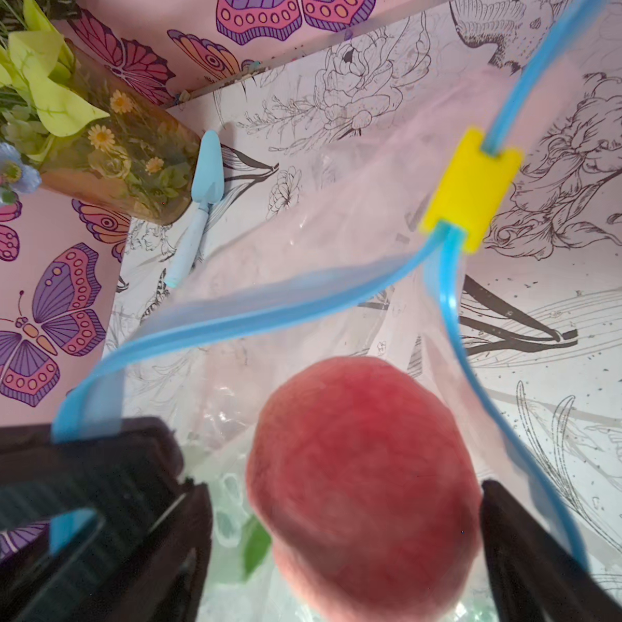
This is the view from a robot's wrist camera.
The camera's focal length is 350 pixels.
[request] How far must I translate sideways so my jaws align with the peach?
[reply] right 0.4 cm
[request] So how far away from us is the peach in this picture?
[reply] 8.4 cm
